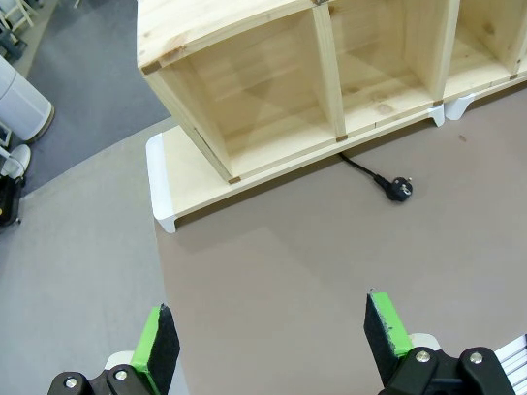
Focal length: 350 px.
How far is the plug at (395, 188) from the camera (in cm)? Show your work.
Real size ≈ 5.3 cm
Endpoints: (381, 187), (412, 190)
Size in pixels = √((412 − 381)² + (190 − 187)²) = 31 px
Depth = focal length × real size / size in pixels = 350 × 5.3 / 31 = 59.8 cm
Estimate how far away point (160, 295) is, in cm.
143.3
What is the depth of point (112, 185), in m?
1.757
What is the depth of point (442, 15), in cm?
40.1
